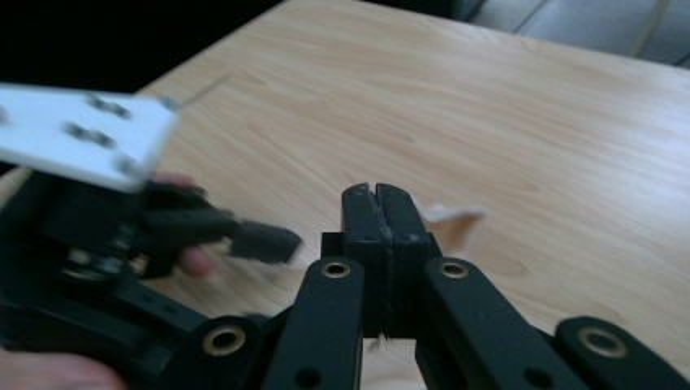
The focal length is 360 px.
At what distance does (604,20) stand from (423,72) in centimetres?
151.8

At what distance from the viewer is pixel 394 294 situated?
0.08 metres

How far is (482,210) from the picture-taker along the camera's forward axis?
0.23 m

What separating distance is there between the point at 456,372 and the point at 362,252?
2.9 centimetres

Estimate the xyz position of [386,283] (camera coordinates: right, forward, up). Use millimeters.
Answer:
(9, 79, -20)

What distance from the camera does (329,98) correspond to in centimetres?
33.5

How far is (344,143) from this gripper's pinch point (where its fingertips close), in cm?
18.8

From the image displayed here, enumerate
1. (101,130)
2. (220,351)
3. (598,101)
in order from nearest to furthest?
(220,351), (101,130), (598,101)

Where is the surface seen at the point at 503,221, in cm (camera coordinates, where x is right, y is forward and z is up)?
(10.3, 22.7, -1.8)

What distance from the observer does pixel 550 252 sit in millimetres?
210

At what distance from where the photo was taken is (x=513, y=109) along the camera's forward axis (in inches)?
11.44

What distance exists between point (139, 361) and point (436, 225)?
0.18 meters

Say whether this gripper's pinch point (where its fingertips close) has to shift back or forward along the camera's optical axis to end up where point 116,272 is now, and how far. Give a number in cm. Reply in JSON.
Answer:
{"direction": "forward", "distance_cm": 2.6}

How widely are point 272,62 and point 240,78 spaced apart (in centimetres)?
4.1

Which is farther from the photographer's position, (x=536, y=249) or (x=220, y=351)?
(x=536, y=249)

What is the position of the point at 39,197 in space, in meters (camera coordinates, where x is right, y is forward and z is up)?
(-0.098, 0.113, -0.001)

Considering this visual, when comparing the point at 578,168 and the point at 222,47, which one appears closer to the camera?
the point at 578,168

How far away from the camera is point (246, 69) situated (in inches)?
15.37

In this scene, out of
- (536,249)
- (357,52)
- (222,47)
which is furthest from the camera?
(222,47)

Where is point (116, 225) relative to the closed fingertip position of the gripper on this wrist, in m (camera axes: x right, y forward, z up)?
(-0.098, 0.025, -0.005)

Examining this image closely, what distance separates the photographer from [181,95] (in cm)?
37.6

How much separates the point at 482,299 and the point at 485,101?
0.28 m

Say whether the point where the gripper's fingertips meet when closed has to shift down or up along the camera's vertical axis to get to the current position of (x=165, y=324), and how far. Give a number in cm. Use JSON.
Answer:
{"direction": "down", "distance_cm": 4.4}

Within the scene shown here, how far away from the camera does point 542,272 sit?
8.00 inches

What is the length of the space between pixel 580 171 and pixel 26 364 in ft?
1.00

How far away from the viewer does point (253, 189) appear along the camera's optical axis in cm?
27.6
